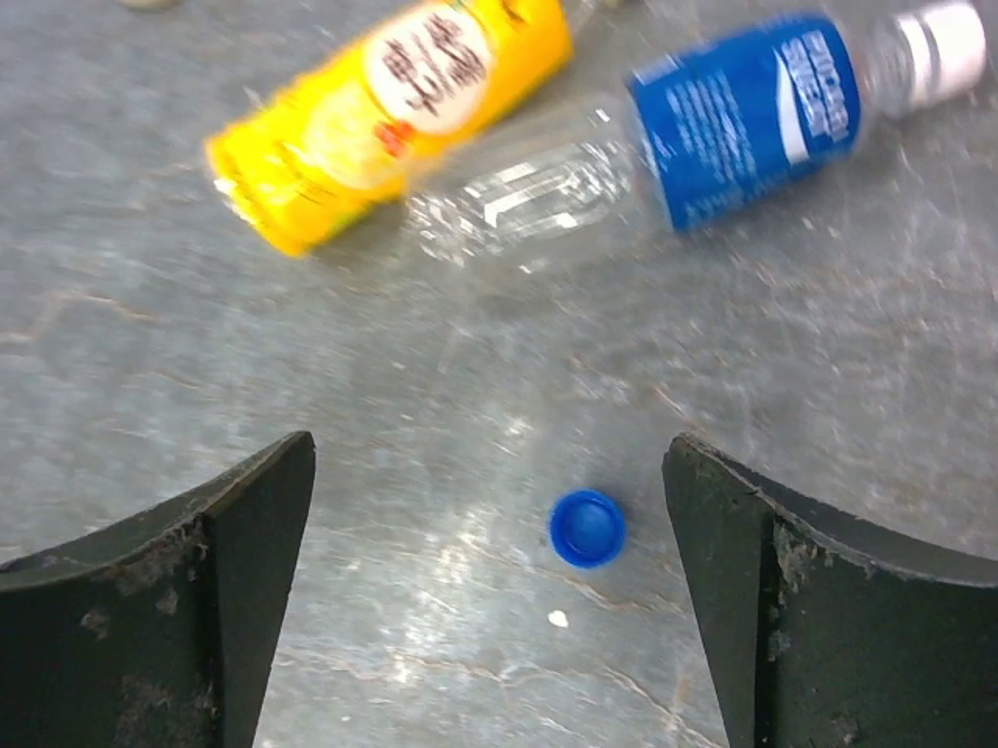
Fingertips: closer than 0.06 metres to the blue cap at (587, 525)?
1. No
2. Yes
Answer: 1. No
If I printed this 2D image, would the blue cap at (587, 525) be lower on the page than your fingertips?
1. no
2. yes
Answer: 2. yes
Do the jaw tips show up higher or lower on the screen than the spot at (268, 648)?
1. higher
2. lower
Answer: 1. higher
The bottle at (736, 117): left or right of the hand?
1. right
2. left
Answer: 1. right
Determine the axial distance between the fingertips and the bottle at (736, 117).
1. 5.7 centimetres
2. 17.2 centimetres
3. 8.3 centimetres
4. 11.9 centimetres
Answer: 4. 11.9 centimetres
